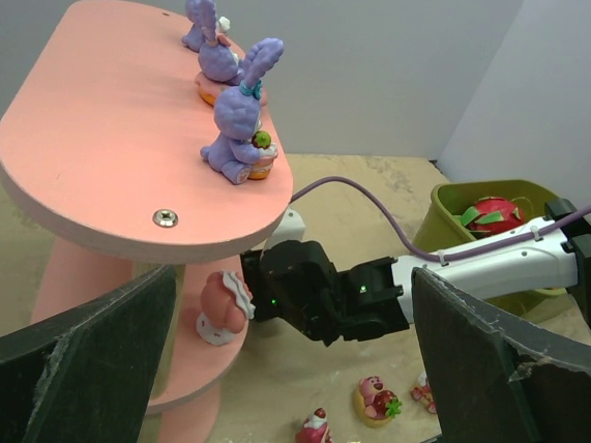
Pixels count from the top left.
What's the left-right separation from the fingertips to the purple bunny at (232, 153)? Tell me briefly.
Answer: 0.043 m to the left.
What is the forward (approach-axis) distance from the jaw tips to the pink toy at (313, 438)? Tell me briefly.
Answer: Looks like 0.029 m.
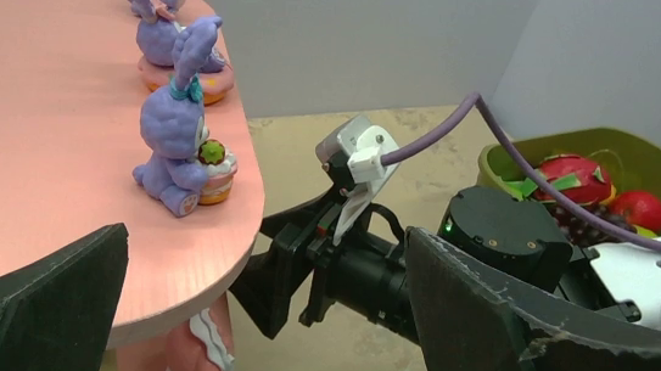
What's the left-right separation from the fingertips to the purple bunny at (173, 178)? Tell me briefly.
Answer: 0.044 m to the left.
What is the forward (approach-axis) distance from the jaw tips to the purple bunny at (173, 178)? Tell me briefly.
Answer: Looks like 0.056 m.
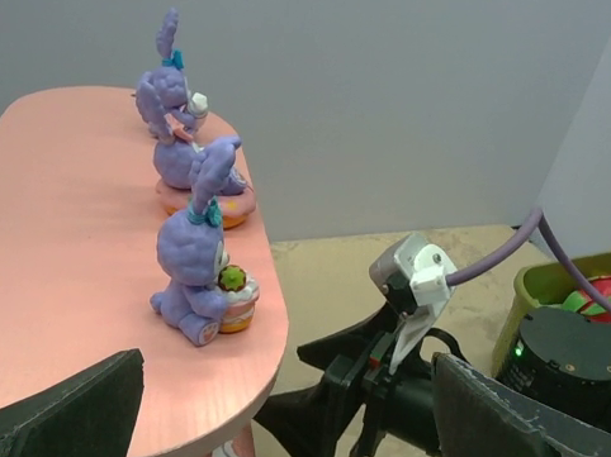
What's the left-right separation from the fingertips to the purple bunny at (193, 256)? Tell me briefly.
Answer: 0.040 m to the left.
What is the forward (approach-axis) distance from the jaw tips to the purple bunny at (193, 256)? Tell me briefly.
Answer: Looks like 0.061 m.
